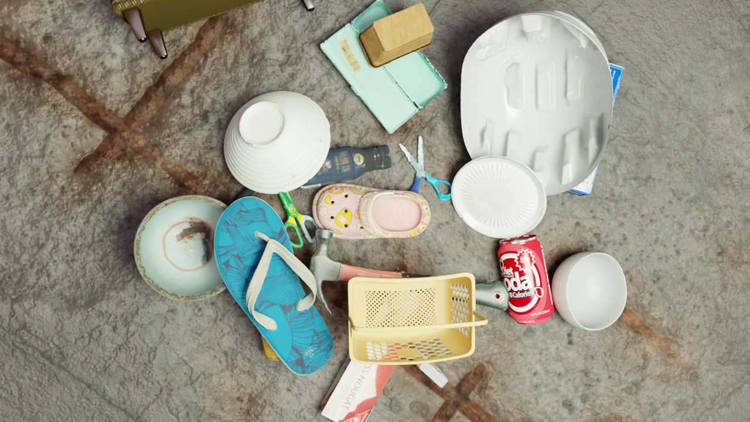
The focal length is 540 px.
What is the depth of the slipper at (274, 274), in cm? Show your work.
Edges: (227, 207), (320, 369)
True span across the line of sight: about 28.0 cm
Span in the image = sqrt((320 - 227)^2 + (369 - 207)^2) = 187 px
Distance from the camera = focal length * true span / span in the image = 540 * 28.0 / 187 = 80.9 cm
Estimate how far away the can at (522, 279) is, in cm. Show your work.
Edges: (517, 237), (533, 324)
True span across the line of sight: about 15.0 cm
Span in the image = sqrt((533 - 517)^2 + (324 - 237)^2) = 88 px
Distance from the camera = focal length * true span / span in the image = 540 * 15.0 / 88 = 92.0 cm
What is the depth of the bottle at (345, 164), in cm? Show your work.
Edges: (302, 185), (389, 168)
True span across the line of sight: about 14.6 cm
Span in the image = sqrt((389 - 302)^2 + (185 - 168)^2) = 89 px
Distance from the camera = focal length * true span / span in the image = 540 * 14.6 / 89 = 88.6 cm
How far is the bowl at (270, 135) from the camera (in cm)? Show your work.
Edges: (223, 142), (330, 142)
True span across the line of sight: about 16.4 cm
Span in the image = 330 - 223 = 107 px
Distance from the camera = focal length * true span / span in the image = 540 * 16.4 / 107 = 82.8 cm
